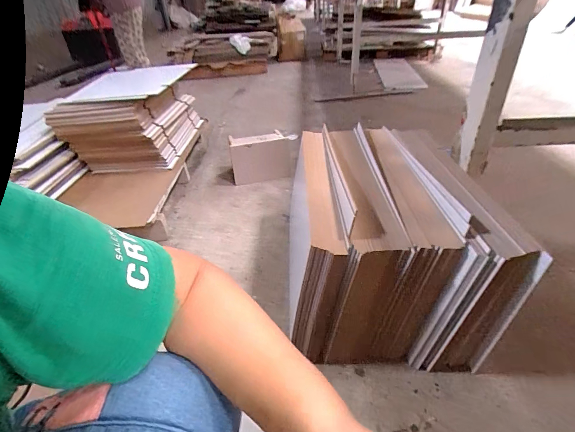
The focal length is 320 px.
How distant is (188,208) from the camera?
4.428 ft

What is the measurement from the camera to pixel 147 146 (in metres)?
1.307

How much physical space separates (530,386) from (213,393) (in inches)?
27.80

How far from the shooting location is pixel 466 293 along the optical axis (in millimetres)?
585

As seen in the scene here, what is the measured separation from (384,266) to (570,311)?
77.0cm

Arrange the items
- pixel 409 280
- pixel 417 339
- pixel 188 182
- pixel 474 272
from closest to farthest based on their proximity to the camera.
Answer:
pixel 474 272 → pixel 409 280 → pixel 417 339 → pixel 188 182

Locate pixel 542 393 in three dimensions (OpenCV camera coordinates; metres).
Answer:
(0.506, 0.351, 0.635)

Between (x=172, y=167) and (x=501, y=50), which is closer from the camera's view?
(x=501, y=50)

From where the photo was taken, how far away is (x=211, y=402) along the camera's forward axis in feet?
0.810

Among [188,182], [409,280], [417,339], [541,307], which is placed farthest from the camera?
[188,182]

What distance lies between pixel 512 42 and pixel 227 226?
97.4 cm

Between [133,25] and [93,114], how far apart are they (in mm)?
1433

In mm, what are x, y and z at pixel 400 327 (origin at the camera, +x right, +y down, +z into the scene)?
(243, 239, 686)

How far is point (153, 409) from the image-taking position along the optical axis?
0.225 metres

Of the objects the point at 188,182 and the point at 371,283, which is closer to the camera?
the point at 371,283

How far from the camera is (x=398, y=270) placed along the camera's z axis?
595mm

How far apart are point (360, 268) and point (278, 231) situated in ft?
1.857

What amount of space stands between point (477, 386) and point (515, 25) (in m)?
0.691

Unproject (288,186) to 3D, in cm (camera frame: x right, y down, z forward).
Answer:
(0.7, -13.7, 147.1)

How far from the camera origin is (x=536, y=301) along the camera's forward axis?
39.45 inches

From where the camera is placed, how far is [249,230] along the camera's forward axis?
116.7cm

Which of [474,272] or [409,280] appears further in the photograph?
[409,280]

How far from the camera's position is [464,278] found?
566 mm
